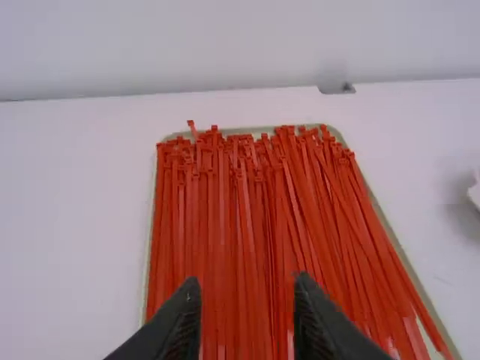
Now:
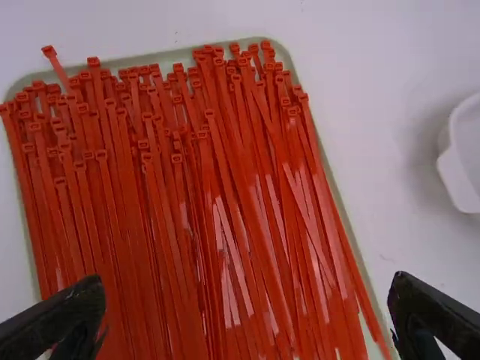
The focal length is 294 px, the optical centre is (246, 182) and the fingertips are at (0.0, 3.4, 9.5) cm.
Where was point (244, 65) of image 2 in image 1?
[308, 135]
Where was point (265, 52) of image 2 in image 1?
[323, 130]
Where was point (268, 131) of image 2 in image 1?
[325, 173]
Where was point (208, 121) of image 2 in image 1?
[282, 161]
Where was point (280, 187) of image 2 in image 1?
[334, 208]
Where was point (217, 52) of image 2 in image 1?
[290, 128]
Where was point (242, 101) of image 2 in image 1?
[306, 154]
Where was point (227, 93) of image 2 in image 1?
[296, 149]
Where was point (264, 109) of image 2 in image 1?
[322, 160]
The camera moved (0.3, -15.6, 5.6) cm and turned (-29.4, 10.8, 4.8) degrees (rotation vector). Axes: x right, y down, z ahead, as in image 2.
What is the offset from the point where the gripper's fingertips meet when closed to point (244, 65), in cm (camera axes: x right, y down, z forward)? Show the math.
Same point in image 1: (308, 135)
Lens distortion: small
Corrected for the turn = (308, 135) rotated by (29.4, -10.8, -4.8) degrees = (246, -53)
Parallax in y = -53 - 65 = -118 px
Pixels from centre = -53 - 182 = -235 px
Depth = (focal length * move down - pixels from centre * move ahead) / parallax = (294 * (-15.6) - (-235) * 5.6) / (-118) = (-4586.4 - (-1316)) / (-118) = -3270.4 / (-118) = 27.7 cm
Right of the camera = (x - centre x) * depth / focal length = (244 - 246) * 27.7 / 294 = -0.2 cm
Down from the camera = (y - centre y) * depth / focal length = (65 - 182) * 27.7 / 294 = -11.0 cm
Offset = (right, down, depth) - fingertips = (-0.2, -11.0, 27.7) - (0.0, 3.4, 9.5) = (-0.2, -14.4, 18.2) cm
Between the fingers? no
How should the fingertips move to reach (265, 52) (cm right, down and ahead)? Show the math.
Same point in image 1: (323, 130)
Lens distortion: small
Corrected for the turn = (323, 130) rotated by (29.4, -10.8, -4.8) degrees = (264, -60)
Parallax in y = -60 - 52 = -112 px
Pixels from centre = -60 - 182 = -242 px
Depth = (focal length * move down - pixels from centre * move ahead) / parallax = (294 * (-15.6) - (-242) * 5.6) / (-112) = (-4586.4 - (-1355.2)) / (-112) = -3231.2 / (-112) = 28.8 cm
Right of the camera ≈ 1.9 cm
Down from the camera ≈ -12.9 cm
Offset = (right, down, depth) - fingertips = (1.9, -12.9, 28.8) - (0.0, 3.4, 9.5) = (1.9, -16.3, 19.3) cm
Between the fingers? no
